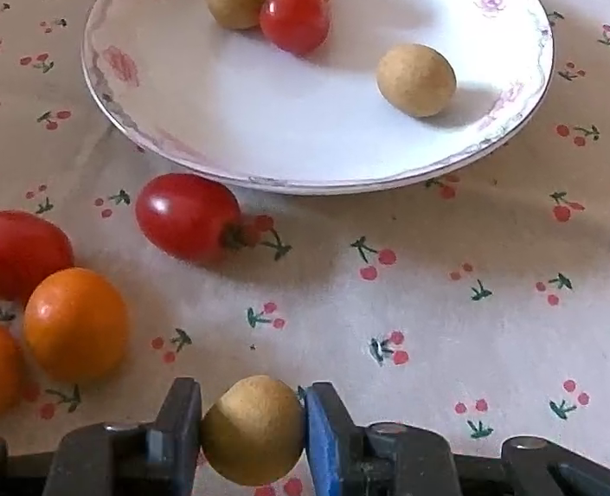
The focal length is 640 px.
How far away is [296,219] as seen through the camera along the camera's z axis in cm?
22.4

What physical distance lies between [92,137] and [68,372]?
0.109 metres

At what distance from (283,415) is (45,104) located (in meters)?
0.195

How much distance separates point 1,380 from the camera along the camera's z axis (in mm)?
179

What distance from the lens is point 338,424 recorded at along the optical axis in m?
0.114

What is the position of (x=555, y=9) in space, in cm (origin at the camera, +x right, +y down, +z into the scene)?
(12.8, -11.9, 29.3)

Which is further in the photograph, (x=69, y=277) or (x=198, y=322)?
(x=198, y=322)

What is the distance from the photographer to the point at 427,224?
224 millimetres

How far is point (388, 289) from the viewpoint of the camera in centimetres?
21.0

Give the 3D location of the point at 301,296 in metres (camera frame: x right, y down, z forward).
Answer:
(-0.001, 0.016, 0.210)

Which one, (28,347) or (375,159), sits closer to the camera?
(28,347)

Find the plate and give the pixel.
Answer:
(330, 174)

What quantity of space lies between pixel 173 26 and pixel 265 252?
0.388 ft

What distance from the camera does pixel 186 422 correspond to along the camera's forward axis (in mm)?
116

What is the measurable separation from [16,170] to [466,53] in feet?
0.631

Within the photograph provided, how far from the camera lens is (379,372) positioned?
0.644 ft

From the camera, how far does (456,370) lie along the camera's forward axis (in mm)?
196

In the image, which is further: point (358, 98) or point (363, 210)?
point (358, 98)
